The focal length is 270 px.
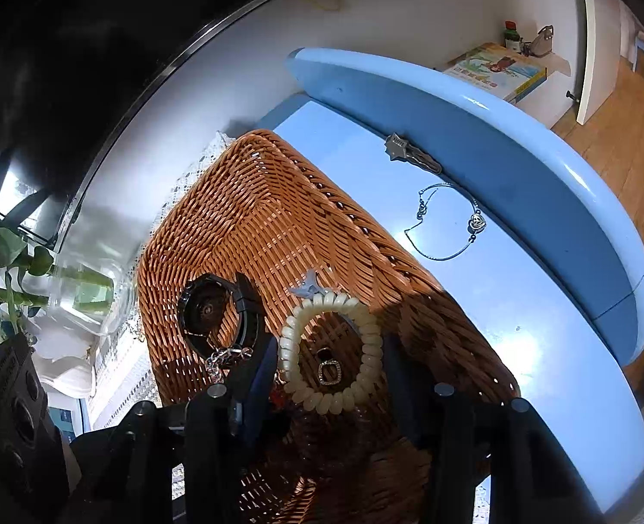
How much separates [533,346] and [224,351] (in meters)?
0.195

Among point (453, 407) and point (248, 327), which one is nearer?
point (453, 407)

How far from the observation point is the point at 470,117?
0.109 m

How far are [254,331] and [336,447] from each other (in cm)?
9.3

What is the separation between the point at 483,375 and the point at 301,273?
14.4 centimetres

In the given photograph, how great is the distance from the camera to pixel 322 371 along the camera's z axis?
0.505ft

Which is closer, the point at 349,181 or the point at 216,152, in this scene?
the point at 349,181

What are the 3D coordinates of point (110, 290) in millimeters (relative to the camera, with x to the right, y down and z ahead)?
(-347, 43, 331)

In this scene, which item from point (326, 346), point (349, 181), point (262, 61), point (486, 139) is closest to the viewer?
point (486, 139)

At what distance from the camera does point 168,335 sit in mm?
194

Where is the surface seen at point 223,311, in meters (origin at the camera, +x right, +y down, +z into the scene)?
(-0.083, 0.041, 0.209)

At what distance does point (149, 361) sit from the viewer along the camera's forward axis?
0.283 m

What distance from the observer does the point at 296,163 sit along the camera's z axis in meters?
0.170

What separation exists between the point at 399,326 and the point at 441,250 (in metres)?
0.072

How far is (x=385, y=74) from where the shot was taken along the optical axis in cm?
14.6

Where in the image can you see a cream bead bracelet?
[331,352]

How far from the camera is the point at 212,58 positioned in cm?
24.6

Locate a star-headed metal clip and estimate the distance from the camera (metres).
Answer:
(411, 153), 0.197 metres

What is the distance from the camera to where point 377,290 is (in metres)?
0.133

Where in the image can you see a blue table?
(525,330)
